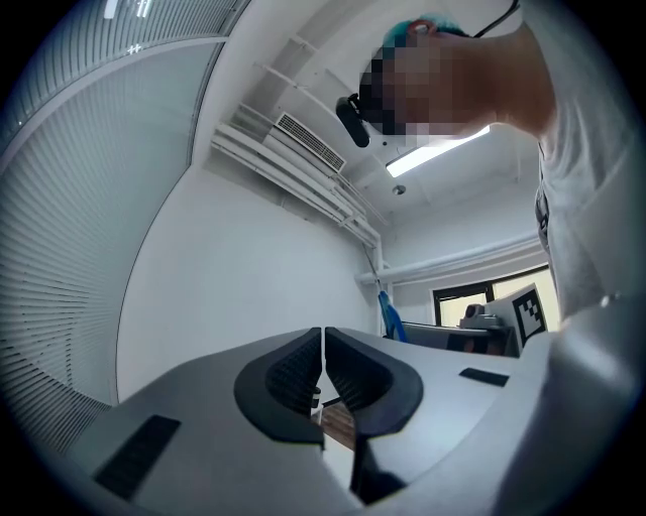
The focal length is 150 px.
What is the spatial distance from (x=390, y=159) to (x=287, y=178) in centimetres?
143.9

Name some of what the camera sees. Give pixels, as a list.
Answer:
- scissors (389, 321)

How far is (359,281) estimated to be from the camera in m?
2.560

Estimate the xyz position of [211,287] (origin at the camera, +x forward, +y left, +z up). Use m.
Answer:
(1.150, 0.971, -0.274)

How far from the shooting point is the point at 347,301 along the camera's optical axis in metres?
2.253

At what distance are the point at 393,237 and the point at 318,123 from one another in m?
2.141

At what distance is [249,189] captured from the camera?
1644mm

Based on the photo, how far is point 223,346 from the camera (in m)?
1.070

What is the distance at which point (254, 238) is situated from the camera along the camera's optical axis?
5.104ft

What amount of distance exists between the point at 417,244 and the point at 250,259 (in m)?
2.422

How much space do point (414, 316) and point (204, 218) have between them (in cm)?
302.5

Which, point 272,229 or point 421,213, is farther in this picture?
point 421,213

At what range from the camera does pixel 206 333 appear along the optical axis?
1010 mm

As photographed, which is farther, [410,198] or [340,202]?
[410,198]

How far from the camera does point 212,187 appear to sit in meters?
1.341

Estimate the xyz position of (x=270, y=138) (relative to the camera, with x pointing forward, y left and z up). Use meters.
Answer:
(1.229, 0.512, 1.159)

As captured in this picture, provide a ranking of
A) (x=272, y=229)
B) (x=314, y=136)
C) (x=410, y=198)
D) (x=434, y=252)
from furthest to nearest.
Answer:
(x=410, y=198), (x=434, y=252), (x=272, y=229), (x=314, y=136)

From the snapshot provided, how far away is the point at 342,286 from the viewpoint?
2.262 metres
